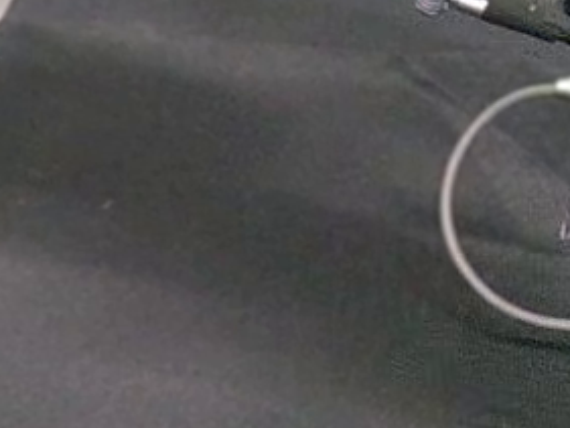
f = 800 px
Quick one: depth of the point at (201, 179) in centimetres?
Around 29.7 centimetres
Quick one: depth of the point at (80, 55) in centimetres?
Around 33.4 centimetres
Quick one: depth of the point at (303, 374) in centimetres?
Around 25.0 centimetres
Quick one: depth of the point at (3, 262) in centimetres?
Around 26.5 centimetres
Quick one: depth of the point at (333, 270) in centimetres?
Around 27.6 centimetres
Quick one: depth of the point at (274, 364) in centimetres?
Around 25.1 centimetres
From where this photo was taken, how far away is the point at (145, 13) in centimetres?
Around 35.5 centimetres
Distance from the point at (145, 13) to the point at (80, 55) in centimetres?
Around 3.9 centimetres
